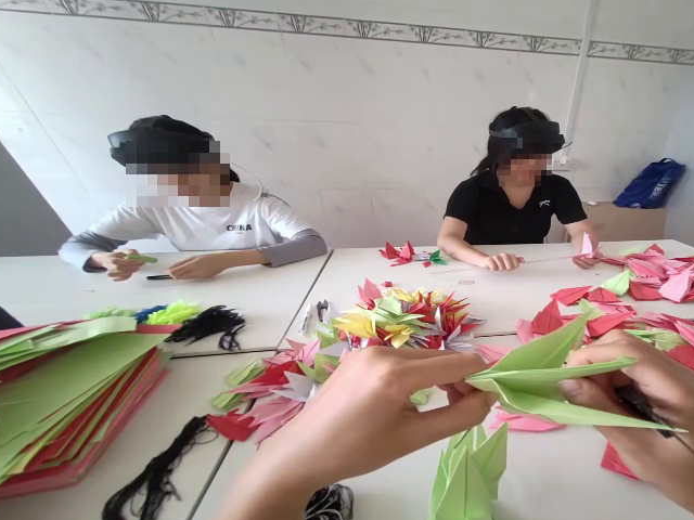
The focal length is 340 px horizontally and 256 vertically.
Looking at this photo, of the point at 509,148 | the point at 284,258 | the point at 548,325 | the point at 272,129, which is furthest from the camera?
the point at 272,129

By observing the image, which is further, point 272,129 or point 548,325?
point 272,129

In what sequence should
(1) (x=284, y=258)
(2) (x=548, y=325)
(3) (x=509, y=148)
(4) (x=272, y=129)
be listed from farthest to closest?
1. (4) (x=272, y=129)
2. (1) (x=284, y=258)
3. (3) (x=509, y=148)
4. (2) (x=548, y=325)

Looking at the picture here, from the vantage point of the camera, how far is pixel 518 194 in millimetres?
1096

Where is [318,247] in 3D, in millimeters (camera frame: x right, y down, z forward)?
(-75, -49, 1171)

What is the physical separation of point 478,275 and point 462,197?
0.46m

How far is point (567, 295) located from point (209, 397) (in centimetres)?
68.7

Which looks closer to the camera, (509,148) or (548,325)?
(548,325)

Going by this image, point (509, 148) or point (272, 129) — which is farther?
point (272, 129)

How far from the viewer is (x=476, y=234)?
121.1cm

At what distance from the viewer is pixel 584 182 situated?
185.0cm

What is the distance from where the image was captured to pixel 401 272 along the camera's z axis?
3.136 feet

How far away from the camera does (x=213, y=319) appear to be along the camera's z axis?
0.77 metres

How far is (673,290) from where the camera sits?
59.7 cm

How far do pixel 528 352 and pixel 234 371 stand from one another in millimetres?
541

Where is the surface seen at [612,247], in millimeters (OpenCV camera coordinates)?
(833, -68, 913)

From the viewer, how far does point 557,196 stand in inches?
43.55

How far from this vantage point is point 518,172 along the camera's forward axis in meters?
1.04

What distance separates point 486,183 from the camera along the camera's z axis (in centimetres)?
112.2

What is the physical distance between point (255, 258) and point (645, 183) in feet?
7.00

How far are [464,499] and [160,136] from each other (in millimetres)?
1227

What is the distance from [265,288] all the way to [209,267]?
0.630ft

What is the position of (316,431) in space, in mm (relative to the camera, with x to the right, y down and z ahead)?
(-15, 114, 180)
